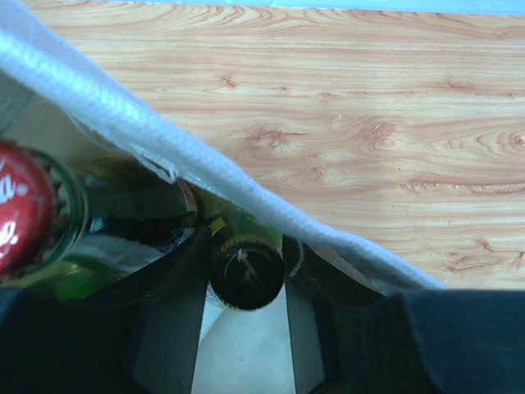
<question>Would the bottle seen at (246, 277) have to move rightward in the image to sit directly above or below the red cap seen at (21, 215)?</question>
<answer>no</answer>
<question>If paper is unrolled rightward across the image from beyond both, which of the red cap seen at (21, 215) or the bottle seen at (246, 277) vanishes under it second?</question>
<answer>the bottle</answer>
